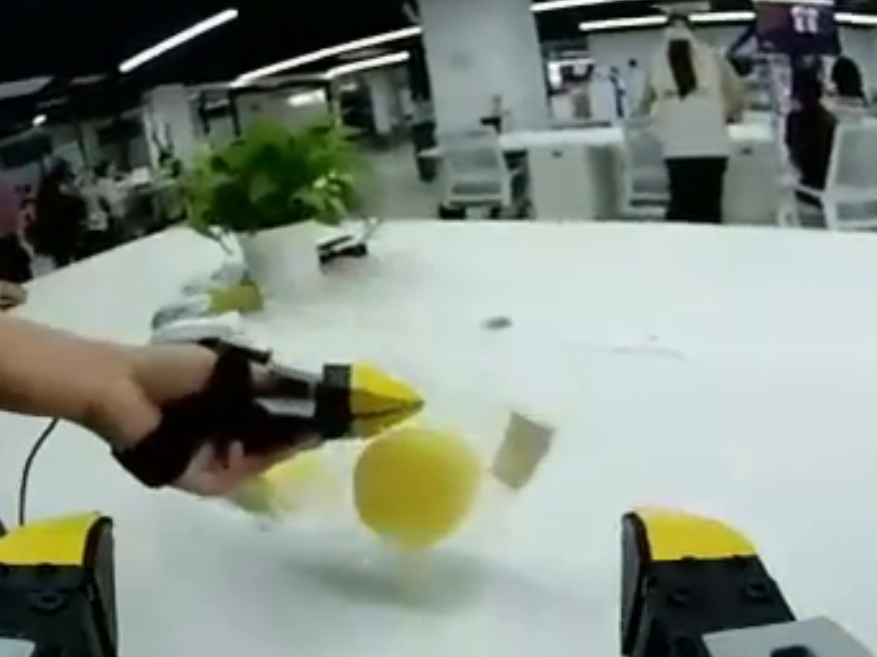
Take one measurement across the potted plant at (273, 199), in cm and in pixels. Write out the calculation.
Real size ≈ 27.8 cm
Endpoints: (235, 239), (342, 128)
Apparent size = √((342 - 235)² + (239 - 128)²) = 154 px
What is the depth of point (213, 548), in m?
0.378
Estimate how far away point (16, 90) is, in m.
4.523
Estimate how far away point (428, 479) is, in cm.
30.3
